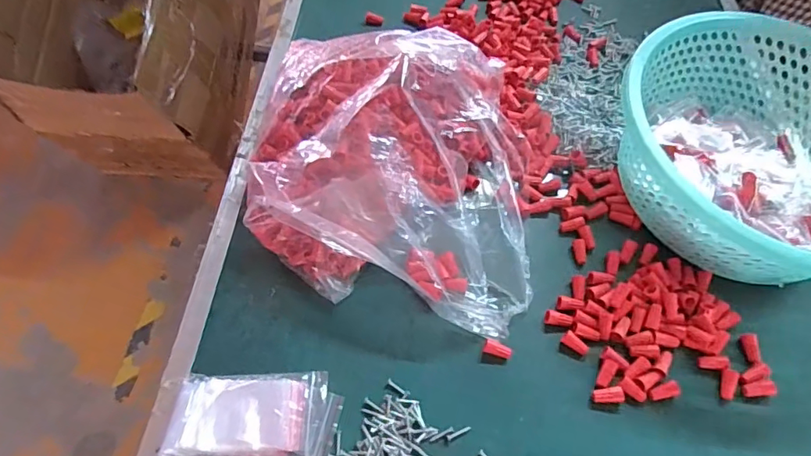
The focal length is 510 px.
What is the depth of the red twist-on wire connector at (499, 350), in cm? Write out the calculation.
Opposite edges: (483, 345), (512, 354)
Actual size ≈ 2.5 cm
Size in the image = √((512 - 483)² + (354 - 345)²) = 30 px
Distance from the camera = focal length × actual size / size in the image = 510 × 2.5 / 30 = 42.5 cm
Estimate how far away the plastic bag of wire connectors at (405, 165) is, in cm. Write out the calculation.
Opposite edges: (441, 28), (443, 319)
Actual size ≈ 27.1 cm
Size in the image = √((443 - 441)² + (319 - 28)²) = 291 px
Distance from the camera = focal length × actual size / size in the image = 510 × 27.1 / 291 = 47.5 cm
